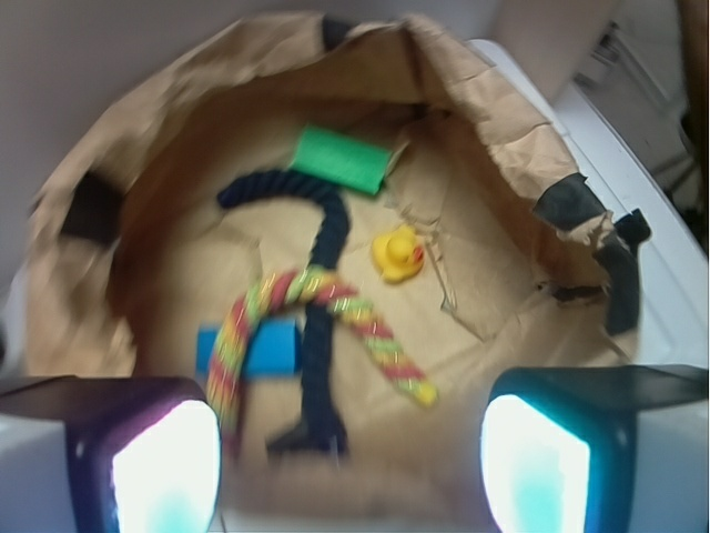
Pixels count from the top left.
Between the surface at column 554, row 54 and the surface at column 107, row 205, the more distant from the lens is the surface at column 554, row 54.
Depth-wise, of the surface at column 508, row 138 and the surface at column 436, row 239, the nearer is the surface at column 508, row 138.
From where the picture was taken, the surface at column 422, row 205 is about 25 cm away.
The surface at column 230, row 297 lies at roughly 23 cm from the camera.
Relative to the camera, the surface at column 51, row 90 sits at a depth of 18 cm.
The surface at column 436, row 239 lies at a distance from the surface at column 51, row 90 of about 24 cm.
